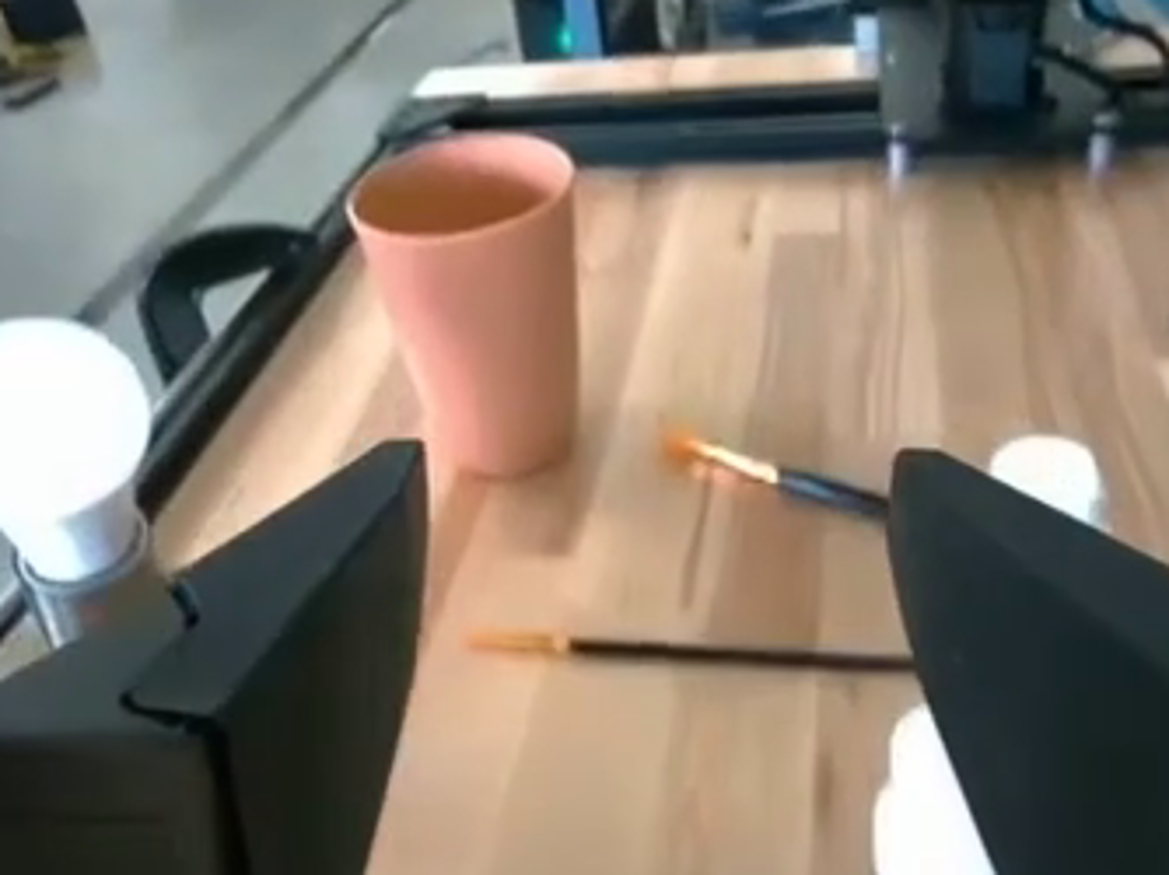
(1) Between the claim that the orange cup near (x=428, y=194) is further left than the brush near (x=803, y=484) and the claim that the brush near (x=803, y=484) is further left than the orange cup near (x=428, y=194), which is mistaken, the second claim or the first claim?
Solution: the second claim
(2) Compared with the orange cup near (x=428, y=194), does the brush near (x=803, y=484) have more room between it and the photo's top edge?
Solution: yes
(3) Scanning the image like a line of Arabic text, which would you come to first, the brush near (x=803, y=484) or the orange cup near (x=428, y=194)?
Solution: the brush
